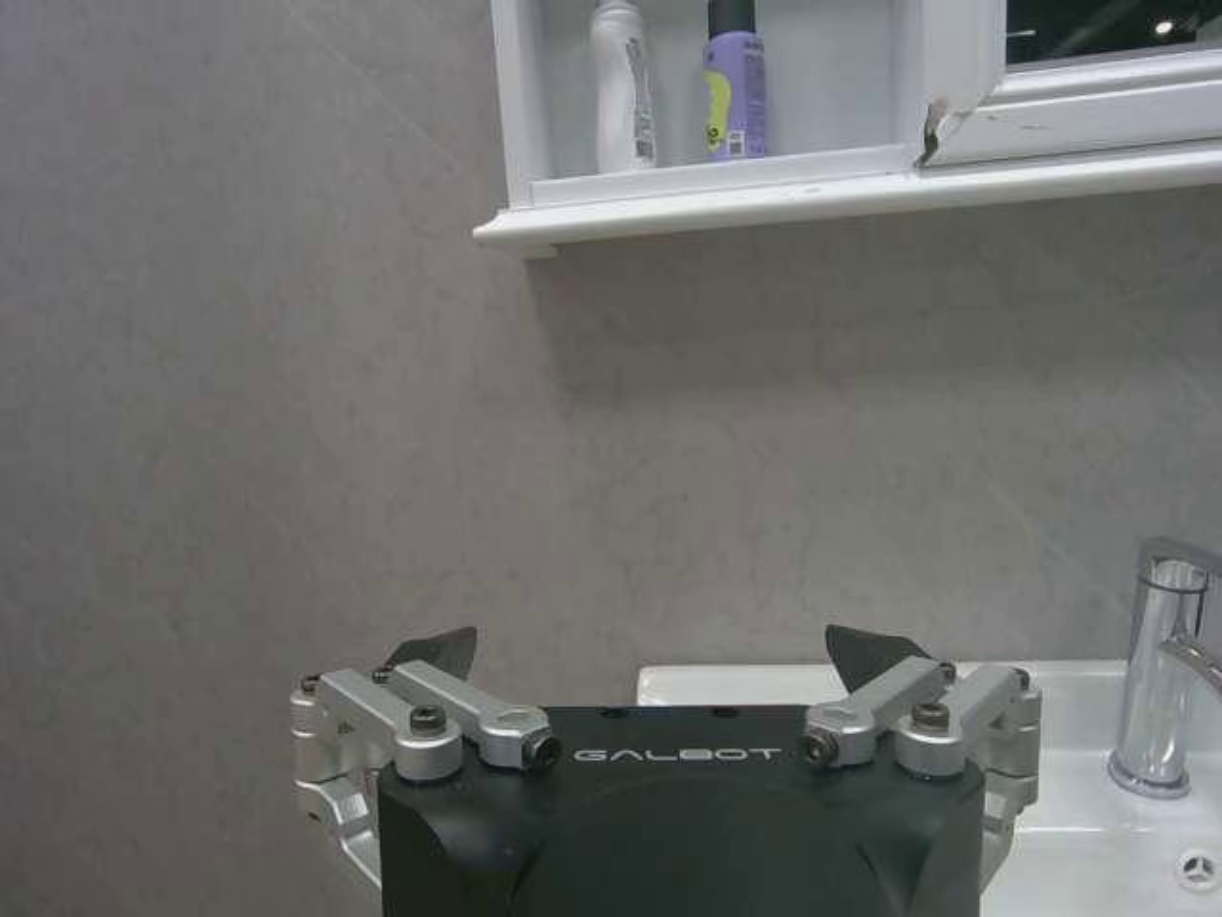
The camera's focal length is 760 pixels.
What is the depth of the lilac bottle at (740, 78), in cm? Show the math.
Physical span ≈ 4.0 cm
Edges: (705, 80), (764, 78)
Apparent span = √((764 − 705)² + (80 − 78)²) = 59 px
Distance = focal length × physical span ÷ apparent span = 760 × 4.0 ÷ 59 = 51.5 cm
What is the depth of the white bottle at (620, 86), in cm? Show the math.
Physical span ≈ 3.6 cm
Edges: (598, 87), (649, 85)
Apparent span = √((649 − 598)² + (87 − 85)²) = 51 px
Distance = focal length × physical span ÷ apparent span = 760 × 3.6 ÷ 51 = 53.6 cm
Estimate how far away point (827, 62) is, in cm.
54.7
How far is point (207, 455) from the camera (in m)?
0.67
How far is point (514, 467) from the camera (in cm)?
63.5
